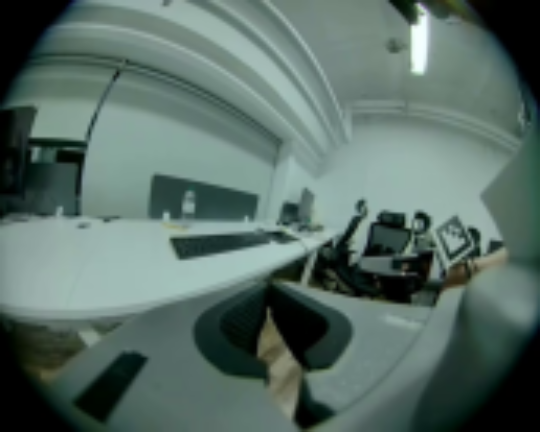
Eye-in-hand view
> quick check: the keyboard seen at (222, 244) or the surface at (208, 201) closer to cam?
The keyboard seen at (222, 244)
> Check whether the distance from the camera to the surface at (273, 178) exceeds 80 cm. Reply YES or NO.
YES
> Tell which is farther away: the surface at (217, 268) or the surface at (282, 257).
The surface at (282, 257)
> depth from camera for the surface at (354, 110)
156.2 cm
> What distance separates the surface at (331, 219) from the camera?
209.0 cm
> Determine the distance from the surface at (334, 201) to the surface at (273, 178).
119.7 cm
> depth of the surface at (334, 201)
206.9 cm
